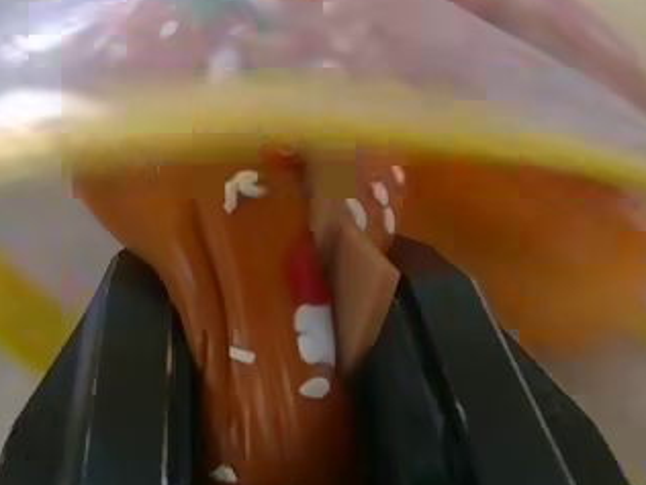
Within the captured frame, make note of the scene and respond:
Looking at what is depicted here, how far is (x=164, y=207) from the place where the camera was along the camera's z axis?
7.2 cm

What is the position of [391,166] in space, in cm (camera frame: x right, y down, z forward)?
(0.7, -0.8, 8.3)

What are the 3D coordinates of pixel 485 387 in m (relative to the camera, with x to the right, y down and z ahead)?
(0.012, 0.011, 0.067)

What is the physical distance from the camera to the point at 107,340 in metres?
0.07

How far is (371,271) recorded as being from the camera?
72mm

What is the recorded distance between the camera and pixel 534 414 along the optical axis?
0.07 meters

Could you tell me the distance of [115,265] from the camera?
0.247ft

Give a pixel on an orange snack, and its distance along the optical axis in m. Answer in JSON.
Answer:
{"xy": [264, 410], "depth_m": 0.066}

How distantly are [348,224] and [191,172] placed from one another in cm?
1.5

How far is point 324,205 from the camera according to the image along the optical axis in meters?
0.07

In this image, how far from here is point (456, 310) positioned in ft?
0.24

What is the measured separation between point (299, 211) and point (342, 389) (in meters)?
0.02

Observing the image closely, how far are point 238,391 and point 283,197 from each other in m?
0.02

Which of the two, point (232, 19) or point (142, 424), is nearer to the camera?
point (142, 424)

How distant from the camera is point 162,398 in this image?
0.06 m
